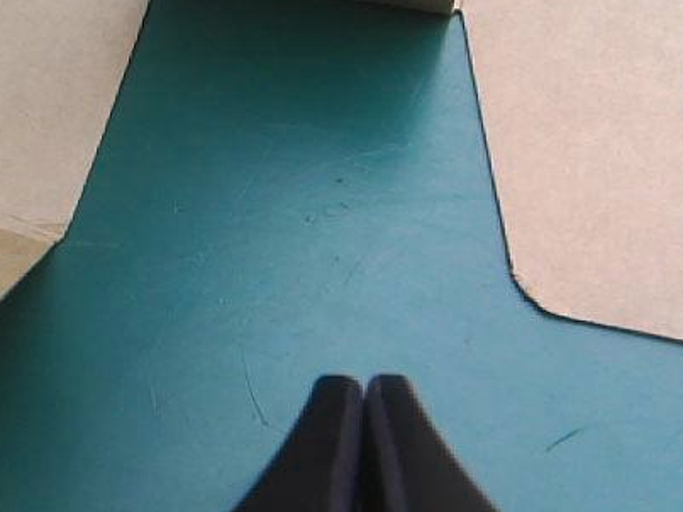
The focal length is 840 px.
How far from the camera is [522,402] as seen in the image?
0.23 metres

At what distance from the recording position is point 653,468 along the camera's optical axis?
0.22 m

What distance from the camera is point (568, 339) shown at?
235 mm

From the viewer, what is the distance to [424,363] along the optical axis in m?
0.23

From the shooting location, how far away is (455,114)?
258 millimetres

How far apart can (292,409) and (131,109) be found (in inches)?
4.08

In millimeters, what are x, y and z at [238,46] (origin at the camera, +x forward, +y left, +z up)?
(264, 33, 67)

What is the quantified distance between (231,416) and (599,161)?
0.434 ft

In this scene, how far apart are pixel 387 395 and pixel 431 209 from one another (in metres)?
0.14

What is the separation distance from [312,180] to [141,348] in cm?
6.9

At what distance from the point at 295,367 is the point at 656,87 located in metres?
0.14

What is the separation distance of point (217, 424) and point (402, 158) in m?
0.09

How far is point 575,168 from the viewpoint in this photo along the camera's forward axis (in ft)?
0.83

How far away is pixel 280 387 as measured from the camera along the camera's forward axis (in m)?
0.23

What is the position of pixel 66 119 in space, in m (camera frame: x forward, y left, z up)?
(0.253, 0.083, 0.041)

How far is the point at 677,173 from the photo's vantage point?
0.25 metres

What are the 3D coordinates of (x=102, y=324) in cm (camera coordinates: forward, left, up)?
(23.2, 6.5, -1.9)

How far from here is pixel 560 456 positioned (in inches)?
8.84
